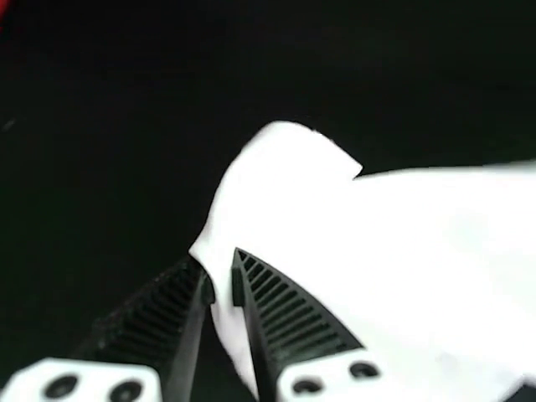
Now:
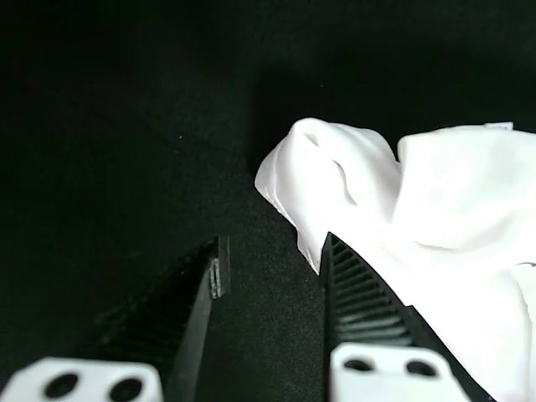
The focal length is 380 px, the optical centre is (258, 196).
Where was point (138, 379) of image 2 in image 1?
on the gripper
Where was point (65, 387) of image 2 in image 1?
on the gripper
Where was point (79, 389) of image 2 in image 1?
on the gripper
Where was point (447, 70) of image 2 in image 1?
out of view
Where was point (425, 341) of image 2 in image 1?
on the gripper
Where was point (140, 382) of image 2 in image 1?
on the gripper
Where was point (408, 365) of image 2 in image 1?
on the gripper
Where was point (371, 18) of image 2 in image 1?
out of view
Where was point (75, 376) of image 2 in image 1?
on the gripper
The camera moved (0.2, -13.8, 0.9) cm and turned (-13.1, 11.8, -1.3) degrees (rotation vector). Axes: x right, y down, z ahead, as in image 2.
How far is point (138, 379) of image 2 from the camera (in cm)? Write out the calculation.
Same point in image 1: it moves with the camera, so can't triangulate
Depth ≈ 7.1 cm
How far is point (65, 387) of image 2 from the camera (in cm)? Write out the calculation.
Same point in image 1: it moves with the camera, so can't triangulate
Depth ≈ 7.0 cm
